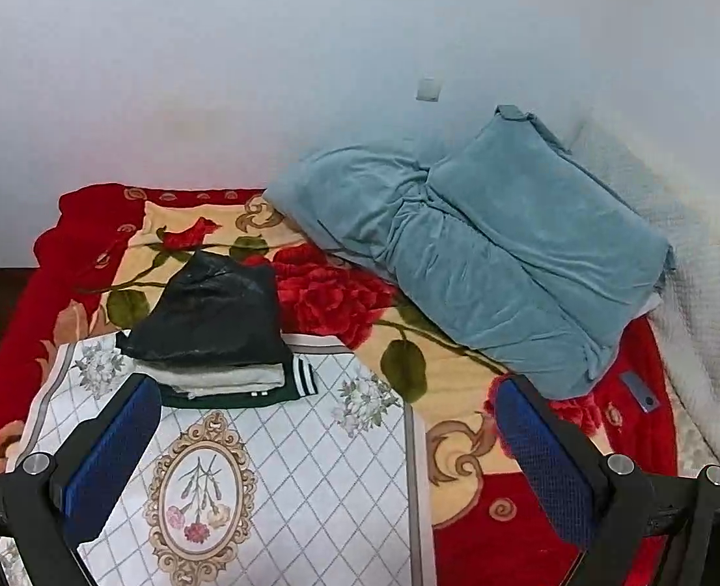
Operator: how far away is the point at (423, 118) from the camera in this shot
Options: 2161 mm | 3924 mm | 1190 mm
Robot: 1190 mm
Operator: If I'm looking through this camera, how far away is the point at (47, 62)?
Options: 790 mm | 167 mm | 363 mm
Robot: 790 mm
Operator: Is the distance from the camera to the point at (230, 530) smaller than the distance from the camera to the point at (221, 380)?
Options: Yes | No
Robot: Yes
Operator: So how far away from us is the point at (618, 141) in this picture?
Options: 594 mm | 1058 mm
Robot: 1058 mm
Operator: quick q: the point at (501, 285) under 400 mm from the cam?
Options: Yes | No
Robot: No
Operator: What is the Euclidean distance between the point at (618, 141) and the point at (181, 70)?
Options: 1390 mm | 2640 mm | 5015 mm
Robot: 1390 mm
